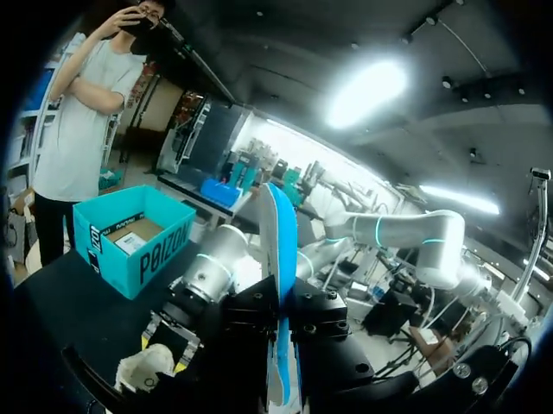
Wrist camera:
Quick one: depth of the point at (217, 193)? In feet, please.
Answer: 4.7 ft
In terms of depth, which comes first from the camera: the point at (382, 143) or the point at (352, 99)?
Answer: The point at (352, 99)
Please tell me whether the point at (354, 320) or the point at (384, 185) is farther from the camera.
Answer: The point at (384, 185)
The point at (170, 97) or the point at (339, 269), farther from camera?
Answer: The point at (170, 97)
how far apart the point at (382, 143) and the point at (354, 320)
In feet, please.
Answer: 14.1 ft
